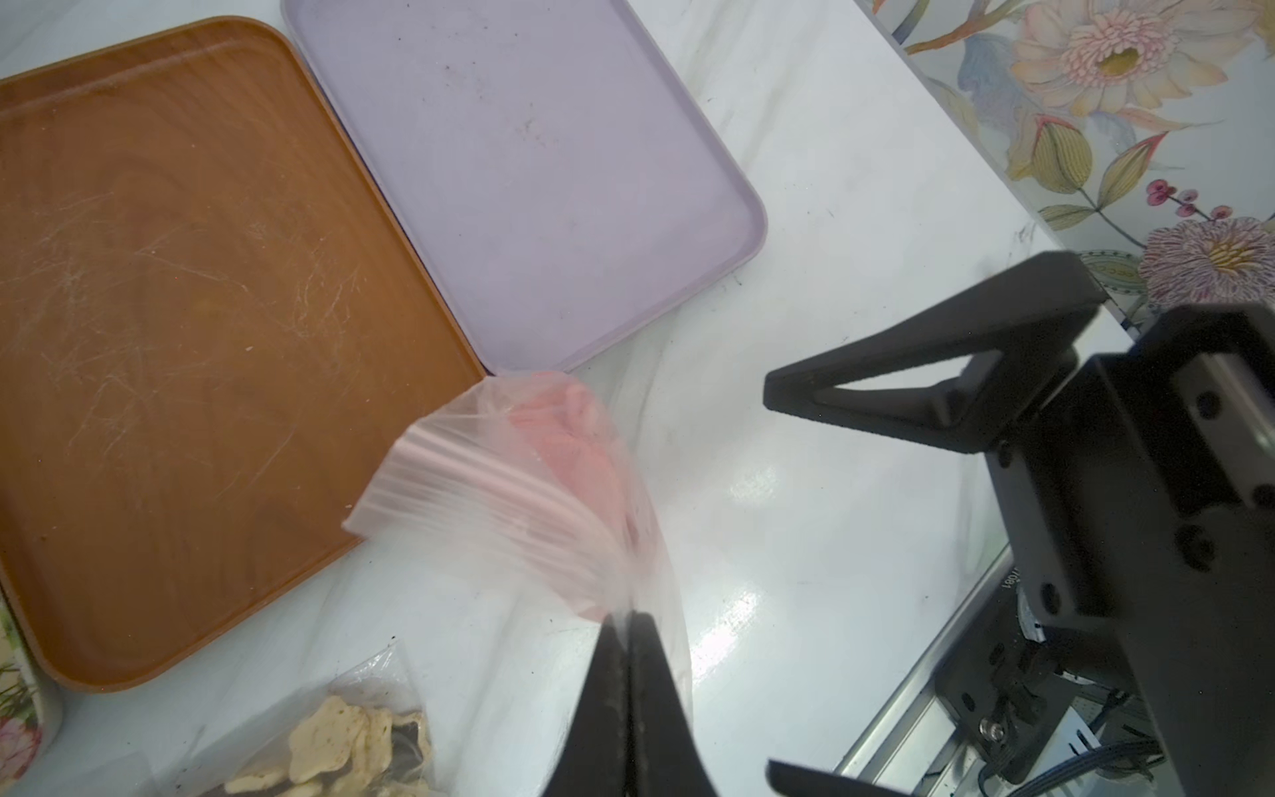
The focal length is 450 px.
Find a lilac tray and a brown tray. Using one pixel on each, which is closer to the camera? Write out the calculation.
Lilac tray: pixel (573, 197), depth ≈ 30.1 cm
Brown tray: pixel (232, 339), depth ≈ 24.6 cm
Compare the depths: 24.6 < 30.1
Answer: brown tray
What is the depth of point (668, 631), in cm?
25.1
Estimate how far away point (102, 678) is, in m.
0.20
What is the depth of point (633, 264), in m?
0.30
